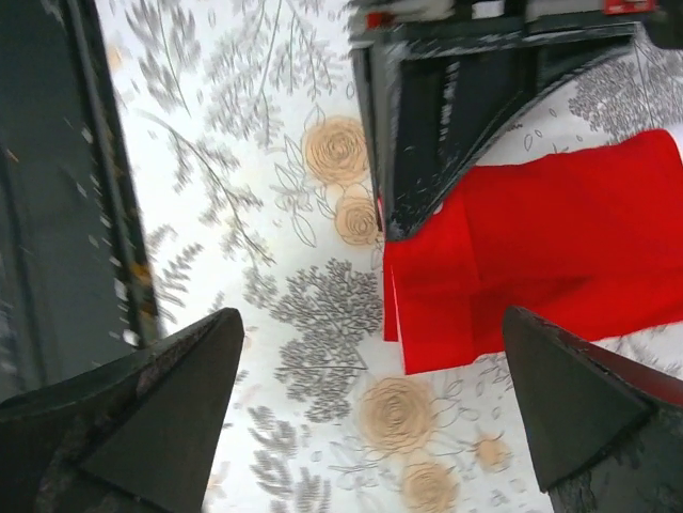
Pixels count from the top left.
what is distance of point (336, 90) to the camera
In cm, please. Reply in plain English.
The camera is 26.4 centimeters from point (336, 90).
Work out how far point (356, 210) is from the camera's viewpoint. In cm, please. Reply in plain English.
About 25.6 centimeters from the camera.
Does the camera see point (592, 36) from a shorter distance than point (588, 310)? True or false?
True.
